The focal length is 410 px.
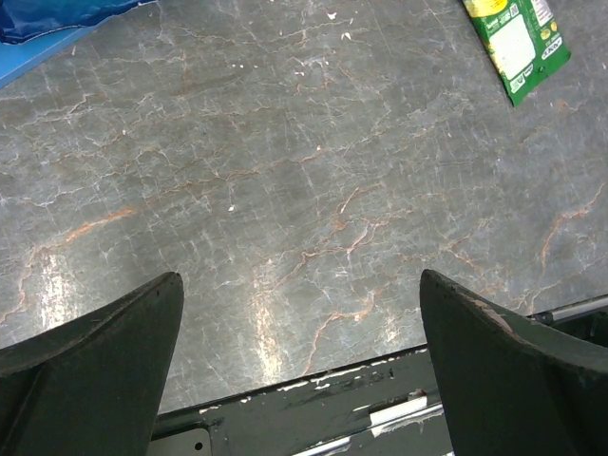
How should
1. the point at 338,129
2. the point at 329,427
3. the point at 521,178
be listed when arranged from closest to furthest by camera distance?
the point at 329,427
the point at 338,129
the point at 521,178

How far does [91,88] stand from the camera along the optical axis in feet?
1.065

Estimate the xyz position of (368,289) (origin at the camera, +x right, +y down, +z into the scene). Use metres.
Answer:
(0.064, 0.061, 0.410)

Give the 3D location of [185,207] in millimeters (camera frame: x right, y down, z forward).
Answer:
(-100, -17, 347)

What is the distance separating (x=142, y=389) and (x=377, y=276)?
0.328 m

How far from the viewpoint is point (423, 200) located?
0.446 m

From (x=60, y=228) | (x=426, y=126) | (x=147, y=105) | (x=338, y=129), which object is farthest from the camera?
(x=426, y=126)

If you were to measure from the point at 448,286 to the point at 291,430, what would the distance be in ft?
0.981

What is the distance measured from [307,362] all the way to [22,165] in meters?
0.282

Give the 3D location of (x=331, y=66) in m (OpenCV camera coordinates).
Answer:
(0.027, -0.163, 0.413)

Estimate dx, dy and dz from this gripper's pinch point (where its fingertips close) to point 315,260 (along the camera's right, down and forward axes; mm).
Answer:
(13, 12, 241)

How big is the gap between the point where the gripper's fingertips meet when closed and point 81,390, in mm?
82

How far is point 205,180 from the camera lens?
1.165 ft

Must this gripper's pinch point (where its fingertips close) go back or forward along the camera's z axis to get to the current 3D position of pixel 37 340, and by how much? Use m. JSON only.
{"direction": "back", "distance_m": 0.062}

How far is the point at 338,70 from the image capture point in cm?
41.6

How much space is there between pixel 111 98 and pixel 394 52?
0.959 ft

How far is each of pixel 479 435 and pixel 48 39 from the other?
14.40 inches

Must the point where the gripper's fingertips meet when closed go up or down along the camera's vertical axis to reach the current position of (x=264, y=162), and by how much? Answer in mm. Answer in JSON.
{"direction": "up", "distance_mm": 79}

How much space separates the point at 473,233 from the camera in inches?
18.53

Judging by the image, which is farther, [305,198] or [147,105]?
[305,198]

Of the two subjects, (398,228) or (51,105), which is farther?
(398,228)

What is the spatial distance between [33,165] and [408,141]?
1.142ft

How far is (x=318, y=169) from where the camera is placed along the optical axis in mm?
399

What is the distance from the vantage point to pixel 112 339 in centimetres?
9.4

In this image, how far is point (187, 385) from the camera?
1.102 feet

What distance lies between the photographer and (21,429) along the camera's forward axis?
6.4 centimetres

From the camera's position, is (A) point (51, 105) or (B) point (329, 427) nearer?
(A) point (51, 105)
